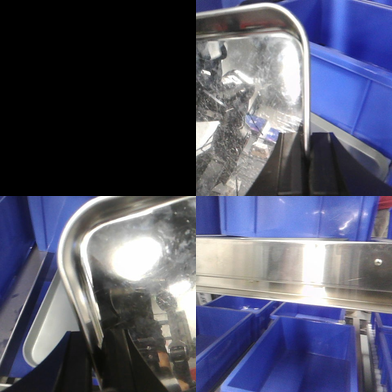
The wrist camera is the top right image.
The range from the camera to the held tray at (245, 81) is 0.16 meters.
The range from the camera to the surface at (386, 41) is 0.55 meters.
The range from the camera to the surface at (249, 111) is 0.16 meters.
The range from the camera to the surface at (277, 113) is 0.15 meters.
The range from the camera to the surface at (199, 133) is 0.19 meters.
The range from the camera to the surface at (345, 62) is 0.32 meters.
